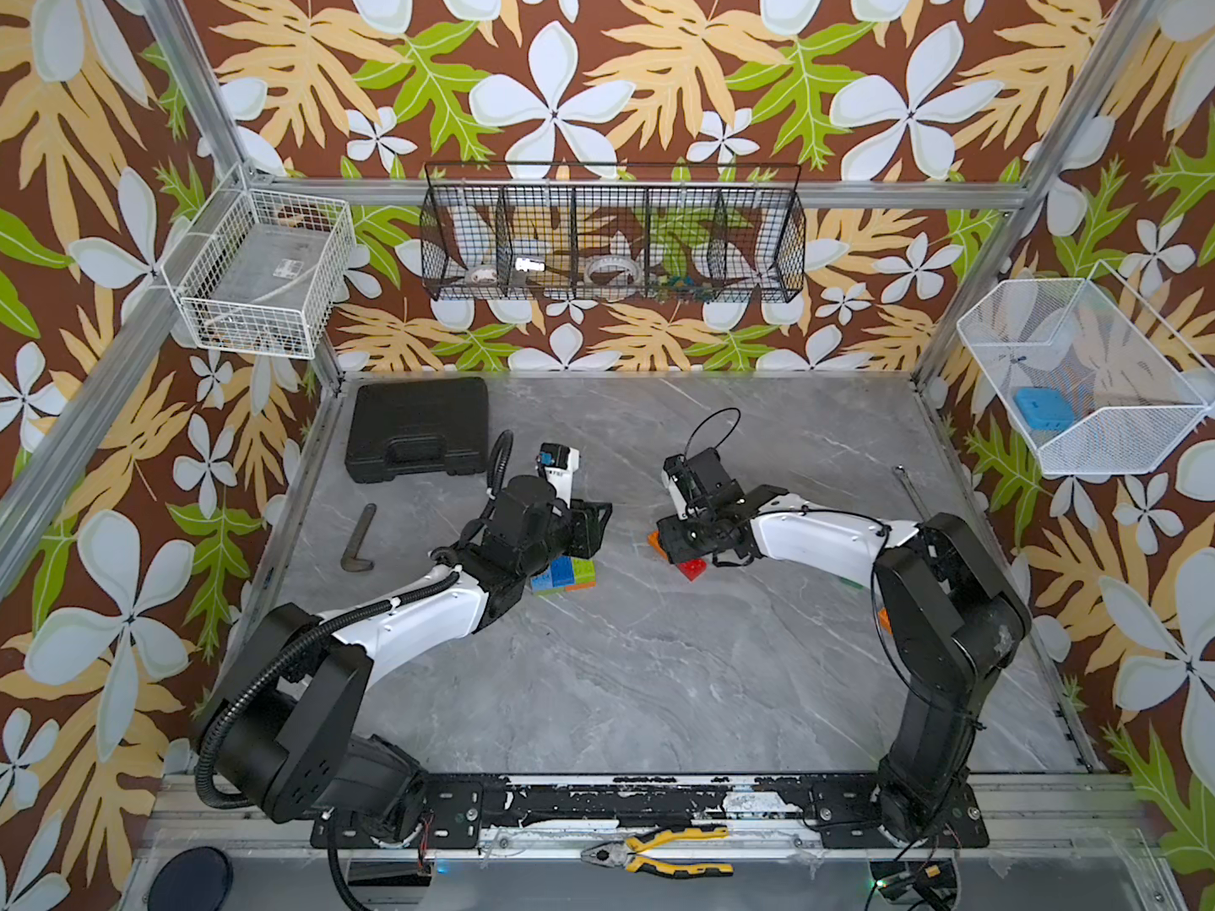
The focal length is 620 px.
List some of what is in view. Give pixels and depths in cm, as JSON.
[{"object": "silver combination wrench", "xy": [899, 469], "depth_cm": 109.1}, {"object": "black wire basket", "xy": [694, 232], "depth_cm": 98.6}, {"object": "black base rail", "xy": [783, 811], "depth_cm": 76.9}, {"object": "black round disc", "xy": [197, 877], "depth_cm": 69.7}, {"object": "yellow black pliers", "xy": [624, 853], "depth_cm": 72.2}, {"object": "blue sponge in basket", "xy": [1044, 409], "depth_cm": 82.4}]
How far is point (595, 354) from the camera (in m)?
1.243
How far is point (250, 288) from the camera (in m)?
0.841
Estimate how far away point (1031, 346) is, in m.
0.974
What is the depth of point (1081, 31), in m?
0.800
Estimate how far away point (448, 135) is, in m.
0.894
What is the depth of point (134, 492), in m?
0.722
